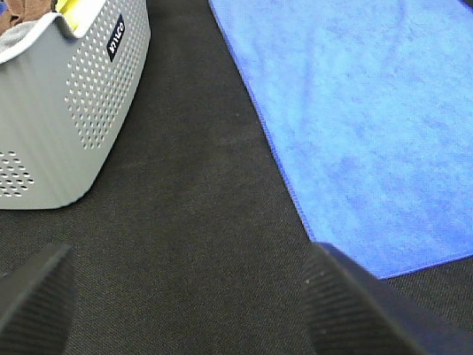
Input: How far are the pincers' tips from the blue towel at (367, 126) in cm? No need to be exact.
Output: 41 centimeters.
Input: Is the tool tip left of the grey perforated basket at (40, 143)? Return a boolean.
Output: False
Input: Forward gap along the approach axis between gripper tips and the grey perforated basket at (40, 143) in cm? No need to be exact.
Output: 25 centimeters.
